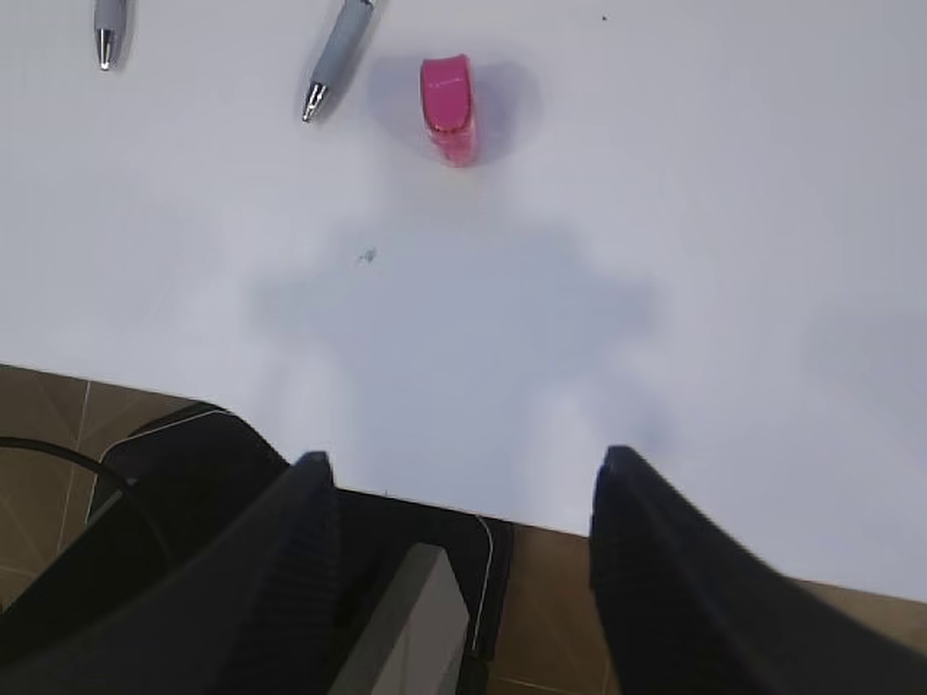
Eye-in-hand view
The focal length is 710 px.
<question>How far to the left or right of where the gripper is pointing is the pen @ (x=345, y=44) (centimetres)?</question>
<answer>left 4.3 cm</answer>
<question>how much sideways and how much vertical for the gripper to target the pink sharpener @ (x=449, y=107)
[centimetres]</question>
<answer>left 0.0 cm, up 3.6 cm</answer>
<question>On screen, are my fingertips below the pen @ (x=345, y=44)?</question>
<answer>yes</answer>
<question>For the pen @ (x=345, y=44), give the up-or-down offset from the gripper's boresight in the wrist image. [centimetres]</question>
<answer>up 5.5 cm</answer>
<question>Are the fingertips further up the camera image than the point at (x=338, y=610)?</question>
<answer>yes</answer>
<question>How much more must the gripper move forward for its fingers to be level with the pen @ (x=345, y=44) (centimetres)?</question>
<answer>22.1 cm</answer>
